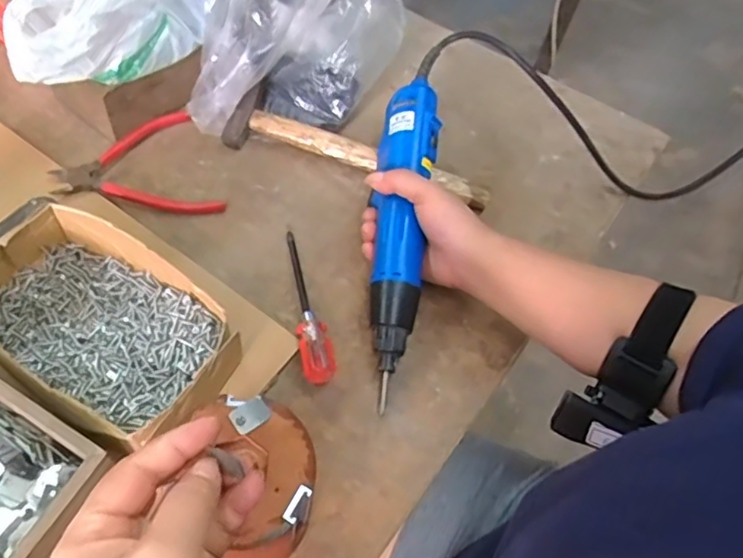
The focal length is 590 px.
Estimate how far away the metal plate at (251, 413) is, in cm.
31.8
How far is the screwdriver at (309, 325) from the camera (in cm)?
46.4
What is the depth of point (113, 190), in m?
0.513
